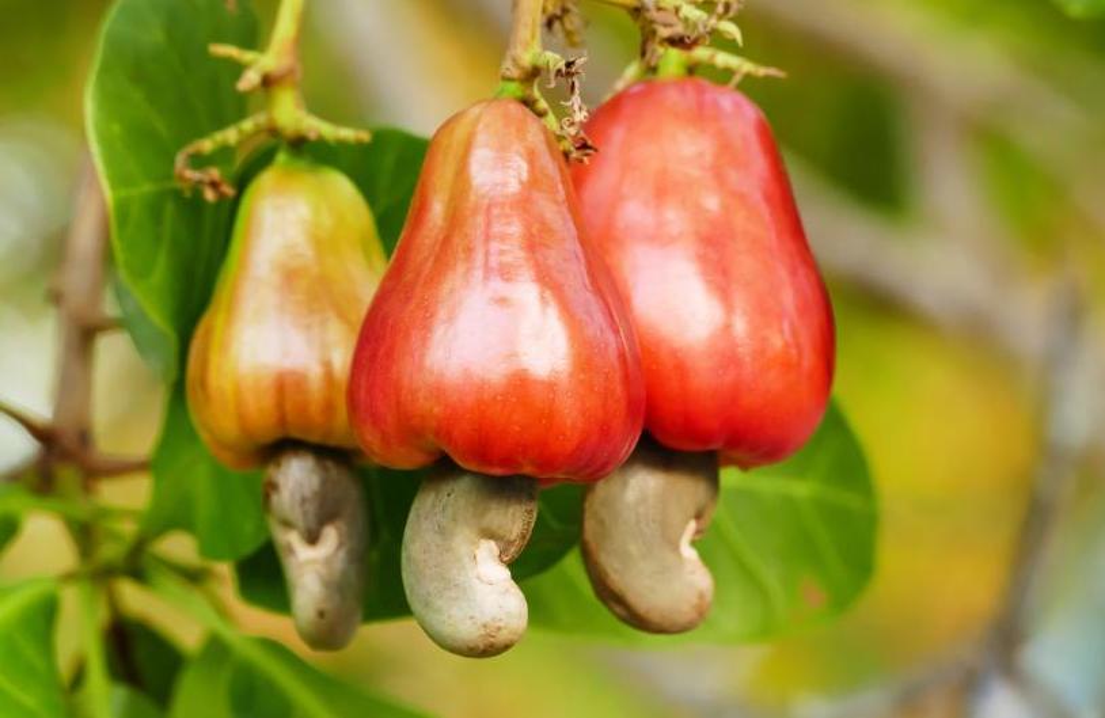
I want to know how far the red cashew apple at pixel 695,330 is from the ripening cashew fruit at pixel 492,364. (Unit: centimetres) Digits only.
4.6
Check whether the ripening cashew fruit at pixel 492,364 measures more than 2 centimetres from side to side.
Yes.
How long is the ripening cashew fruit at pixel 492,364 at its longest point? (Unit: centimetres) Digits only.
9.6
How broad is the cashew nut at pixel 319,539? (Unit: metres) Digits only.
0.017
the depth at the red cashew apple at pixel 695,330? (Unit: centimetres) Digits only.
49.6
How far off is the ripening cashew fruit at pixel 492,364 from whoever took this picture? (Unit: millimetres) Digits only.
468
